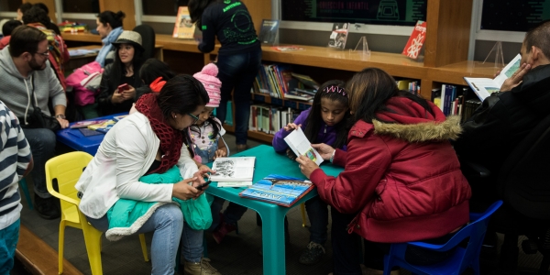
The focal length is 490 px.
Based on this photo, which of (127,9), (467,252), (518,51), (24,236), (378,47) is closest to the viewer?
(467,252)

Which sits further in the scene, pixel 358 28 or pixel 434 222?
pixel 358 28

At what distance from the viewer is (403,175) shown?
6.26 feet

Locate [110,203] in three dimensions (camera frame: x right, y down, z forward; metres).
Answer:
(-0.70, 0.28, 2.09)

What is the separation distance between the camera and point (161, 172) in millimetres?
2195

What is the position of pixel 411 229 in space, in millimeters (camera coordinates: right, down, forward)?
(530, 359, 1902)

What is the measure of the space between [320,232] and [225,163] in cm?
68

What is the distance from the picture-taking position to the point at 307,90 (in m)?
4.50

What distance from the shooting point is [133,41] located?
3812mm

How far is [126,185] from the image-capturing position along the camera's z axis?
80.5 inches

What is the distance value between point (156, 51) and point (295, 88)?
1892mm

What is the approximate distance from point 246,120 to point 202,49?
77cm

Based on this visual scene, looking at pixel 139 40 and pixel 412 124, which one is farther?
pixel 139 40

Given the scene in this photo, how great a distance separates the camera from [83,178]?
2.21 meters

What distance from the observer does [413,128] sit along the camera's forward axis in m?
1.86

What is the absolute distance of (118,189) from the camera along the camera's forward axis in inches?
81.4

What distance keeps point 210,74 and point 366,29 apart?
2.12 m

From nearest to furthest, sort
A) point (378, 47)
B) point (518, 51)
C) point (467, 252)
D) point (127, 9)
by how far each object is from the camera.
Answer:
1. point (467, 252)
2. point (518, 51)
3. point (378, 47)
4. point (127, 9)

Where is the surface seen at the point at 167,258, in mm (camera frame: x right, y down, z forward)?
(-457, 512, 2072)

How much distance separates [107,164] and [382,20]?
9.90 ft

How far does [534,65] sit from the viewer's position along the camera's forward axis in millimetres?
2232

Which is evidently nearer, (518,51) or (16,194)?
(16,194)

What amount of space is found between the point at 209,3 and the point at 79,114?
1.47 metres
